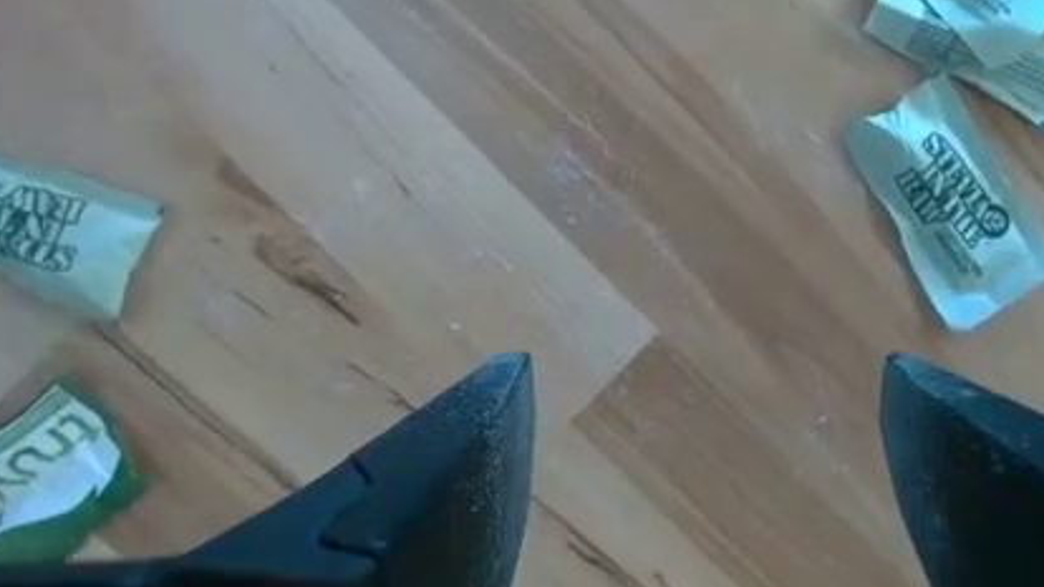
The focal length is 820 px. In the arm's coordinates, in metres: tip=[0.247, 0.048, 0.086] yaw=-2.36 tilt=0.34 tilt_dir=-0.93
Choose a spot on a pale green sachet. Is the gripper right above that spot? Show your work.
Pale green sachet: at (984, 255)
Going straight down, the gripper lands at: (662, 306)
Gap right in the picture: about 0.084 m
Gap up in the picture: about 0.012 m
Picture right, in the arm's axes = (cos(yaw), sin(yaw)) = (cos(-2.36), sin(-2.36)) = (-0.710, -0.704)
Picture up, in the arm's axes = (-sin(yaw), cos(yaw)) = (0.704, -0.710)
Move = gap right * picture right + gap up * picture up = 0.084 * (-0.710, -0.704) + 0.012 * (0.704, -0.710) = (-0.051, -0.068) m
New position = tip + move = (0.247, 0.048) + (-0.051, -0.068) = (0.196, -0.020) m
Length of the move = sqrt((-0.051)^2 + (-0.068)^2) = 0.085 m
Lined up (within 0.02 m)? 0.085 >= 0.02, so no
